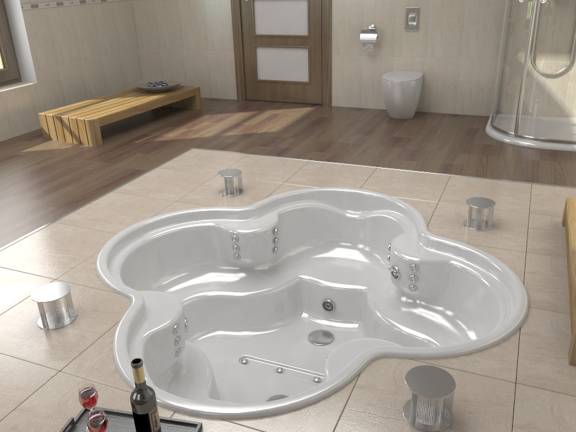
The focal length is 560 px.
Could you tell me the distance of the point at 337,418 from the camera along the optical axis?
174cm

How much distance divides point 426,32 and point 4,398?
14.7 feet

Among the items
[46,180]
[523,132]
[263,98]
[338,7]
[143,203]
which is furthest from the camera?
[263,98]

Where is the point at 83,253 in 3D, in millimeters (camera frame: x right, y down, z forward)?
(-1034, 190, 2832)

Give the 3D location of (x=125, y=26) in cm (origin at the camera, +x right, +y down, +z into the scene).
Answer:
(-175, -203, 606)

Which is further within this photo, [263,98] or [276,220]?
[263,98]

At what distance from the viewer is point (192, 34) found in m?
5.97

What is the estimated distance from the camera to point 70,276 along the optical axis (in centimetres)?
262

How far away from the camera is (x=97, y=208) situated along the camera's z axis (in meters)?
3.37

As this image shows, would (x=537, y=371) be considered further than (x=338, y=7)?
No

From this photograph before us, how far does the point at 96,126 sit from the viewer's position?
454cm

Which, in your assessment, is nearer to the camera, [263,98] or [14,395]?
[14,395]

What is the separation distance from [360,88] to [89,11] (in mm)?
2777

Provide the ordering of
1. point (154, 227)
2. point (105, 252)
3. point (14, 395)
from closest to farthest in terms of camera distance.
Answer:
point (14, 395), point (105, 252), point (154, 227)

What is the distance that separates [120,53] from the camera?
6046mm

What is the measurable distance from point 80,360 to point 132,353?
19cm

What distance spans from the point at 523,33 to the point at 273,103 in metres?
2.57

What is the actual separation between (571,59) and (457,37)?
1.25 metres

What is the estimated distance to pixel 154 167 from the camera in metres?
4.06

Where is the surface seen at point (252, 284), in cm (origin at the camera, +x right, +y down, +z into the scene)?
(-20, 40, 326)

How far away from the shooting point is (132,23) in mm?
6150

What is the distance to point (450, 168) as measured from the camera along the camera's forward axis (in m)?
3.83

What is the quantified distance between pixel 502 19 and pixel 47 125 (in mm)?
3967
